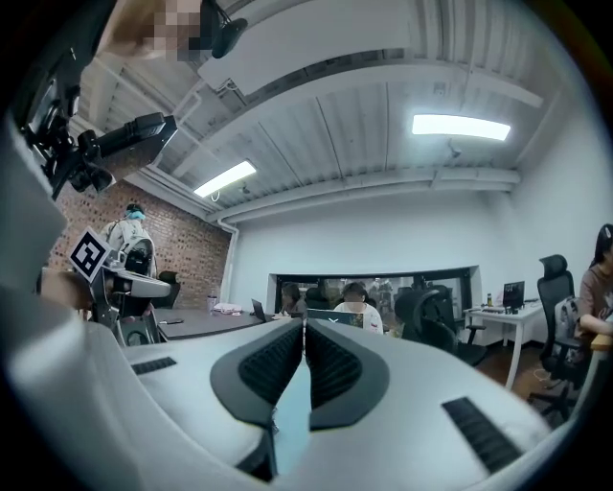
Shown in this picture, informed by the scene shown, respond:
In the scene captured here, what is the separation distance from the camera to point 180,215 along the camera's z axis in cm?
196.3

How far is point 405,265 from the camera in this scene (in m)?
1.676

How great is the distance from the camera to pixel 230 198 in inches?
98.15

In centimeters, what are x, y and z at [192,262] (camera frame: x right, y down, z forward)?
(-200.5, 32.9, 213.2)

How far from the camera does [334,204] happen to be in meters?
2.245

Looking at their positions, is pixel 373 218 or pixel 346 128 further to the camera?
pixel 373 218

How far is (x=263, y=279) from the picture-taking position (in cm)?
237.4

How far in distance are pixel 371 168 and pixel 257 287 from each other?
8.563 ft

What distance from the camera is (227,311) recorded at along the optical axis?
1392 millimetres

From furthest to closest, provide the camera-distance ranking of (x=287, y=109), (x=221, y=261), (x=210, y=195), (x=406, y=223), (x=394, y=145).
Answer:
(x=221, y=261)
(x=210, y=195)
(x=406, y=223)
(x=394, y=145)
(x=287, y=109)

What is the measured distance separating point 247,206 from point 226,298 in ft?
5.672

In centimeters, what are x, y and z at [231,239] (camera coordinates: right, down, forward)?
(-152.8, -8.4, 269.5)

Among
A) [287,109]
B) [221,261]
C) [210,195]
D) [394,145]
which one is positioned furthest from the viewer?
[221,261]

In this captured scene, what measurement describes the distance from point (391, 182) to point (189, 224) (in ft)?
10.263

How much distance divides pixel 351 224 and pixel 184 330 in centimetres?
218.4

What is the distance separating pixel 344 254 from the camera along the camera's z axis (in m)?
2.022

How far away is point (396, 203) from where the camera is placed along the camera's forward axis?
188.2 cm

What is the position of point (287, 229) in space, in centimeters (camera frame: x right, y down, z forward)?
(-34.2, -23.7, 245.8)

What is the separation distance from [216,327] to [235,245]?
2011 mm

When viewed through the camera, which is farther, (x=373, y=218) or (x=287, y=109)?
(x=373, y=218)

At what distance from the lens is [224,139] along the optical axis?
1.158m

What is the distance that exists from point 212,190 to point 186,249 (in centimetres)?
125.2

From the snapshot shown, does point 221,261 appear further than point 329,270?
Yes
